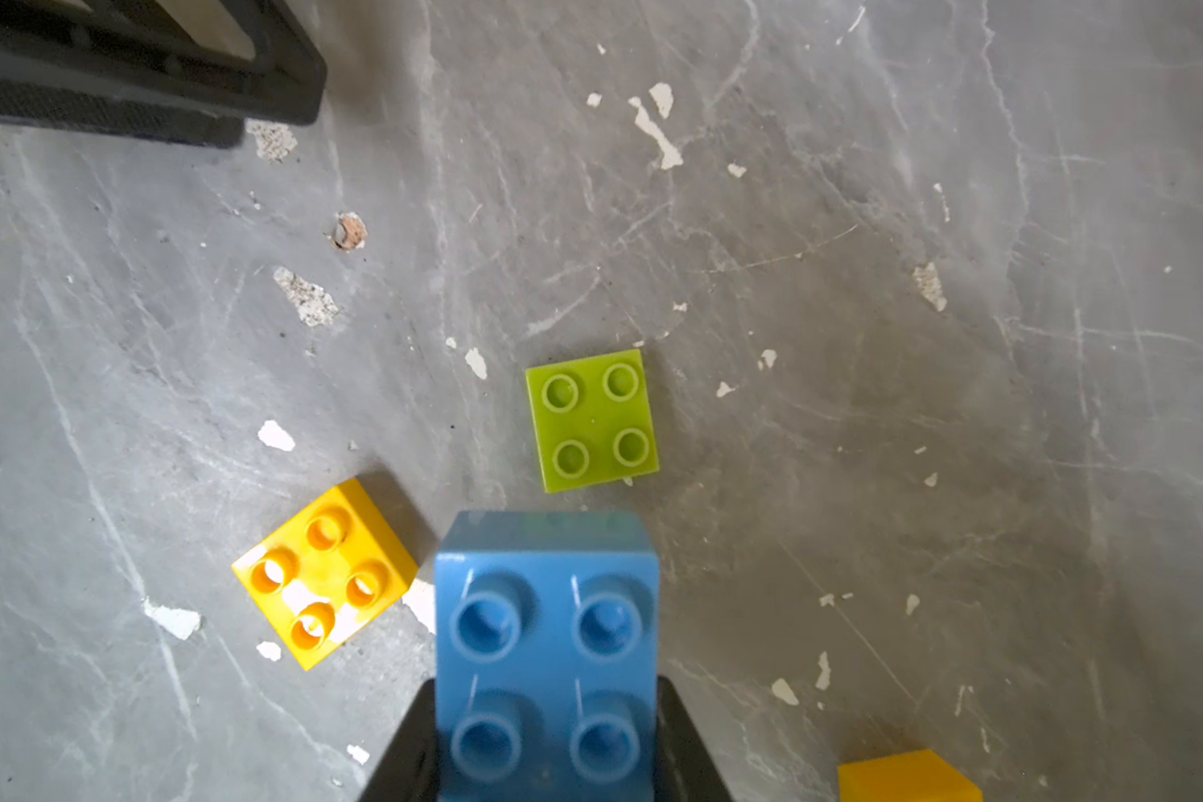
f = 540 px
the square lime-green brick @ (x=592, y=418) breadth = 32 millimeters
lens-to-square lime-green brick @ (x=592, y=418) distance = 144 millimeters
